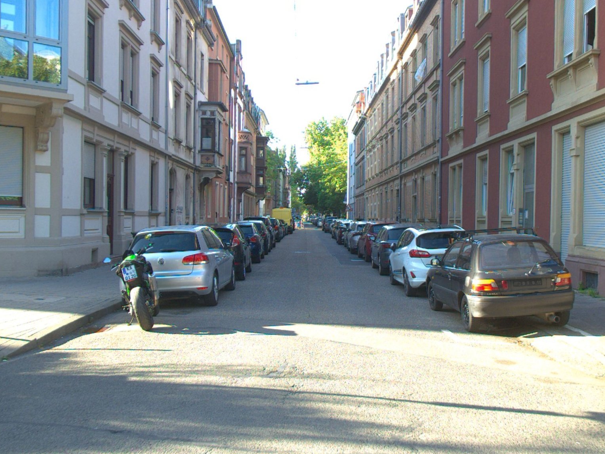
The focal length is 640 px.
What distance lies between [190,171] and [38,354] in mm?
25338

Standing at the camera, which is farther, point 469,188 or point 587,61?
point 469,188

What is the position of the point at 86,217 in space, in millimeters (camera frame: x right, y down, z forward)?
(-5841, -245, 17513)

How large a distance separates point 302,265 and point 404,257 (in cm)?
726

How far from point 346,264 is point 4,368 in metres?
16.5

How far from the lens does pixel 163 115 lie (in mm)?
26626

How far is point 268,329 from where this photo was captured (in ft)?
30.3

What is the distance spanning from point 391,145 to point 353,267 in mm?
25709

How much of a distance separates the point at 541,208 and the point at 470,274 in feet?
26.0

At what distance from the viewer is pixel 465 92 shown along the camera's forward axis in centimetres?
2456

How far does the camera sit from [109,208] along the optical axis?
19.5m

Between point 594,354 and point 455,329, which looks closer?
point 594,354

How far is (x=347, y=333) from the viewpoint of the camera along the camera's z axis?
29.2 ft

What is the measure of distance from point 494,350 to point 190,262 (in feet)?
18.6

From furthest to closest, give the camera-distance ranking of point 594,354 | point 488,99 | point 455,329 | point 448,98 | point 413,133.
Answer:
point 413,133
point 448,98
point 488,99
point 455,329
point 594,354

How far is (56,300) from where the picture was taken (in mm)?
11506

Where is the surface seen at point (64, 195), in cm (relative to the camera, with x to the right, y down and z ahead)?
(-587, -74, 1600)

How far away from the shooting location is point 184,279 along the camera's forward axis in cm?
1146

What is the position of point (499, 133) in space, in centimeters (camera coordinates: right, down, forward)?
(625, -283, 2017)

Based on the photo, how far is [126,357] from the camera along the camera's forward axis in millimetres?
7557

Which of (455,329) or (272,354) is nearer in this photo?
(272,354)

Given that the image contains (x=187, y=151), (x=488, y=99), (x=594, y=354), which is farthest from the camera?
(x=187, y=151)

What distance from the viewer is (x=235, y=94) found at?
53.0 metres
